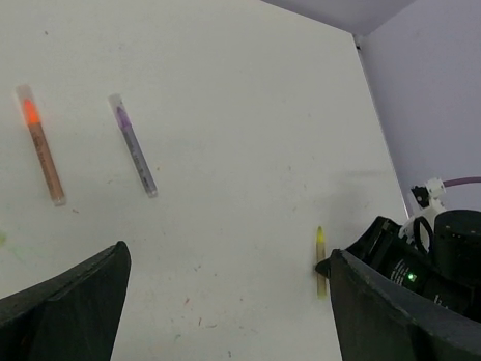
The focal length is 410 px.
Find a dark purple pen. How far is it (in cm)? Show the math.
Location: (116, 102)
Opposite edges: (113, 96), (154, 197)
Size in the image = √((154 - 113)² + (197 - 96)²) = 109 px
True size ≈ 12.3 cm
Distance = focal length · true size / size in the image = 410 · 12.3 / 109 = 46.3 cm
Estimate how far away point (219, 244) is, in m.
0.487
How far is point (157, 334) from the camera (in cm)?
41.0
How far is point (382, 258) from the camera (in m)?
0.466
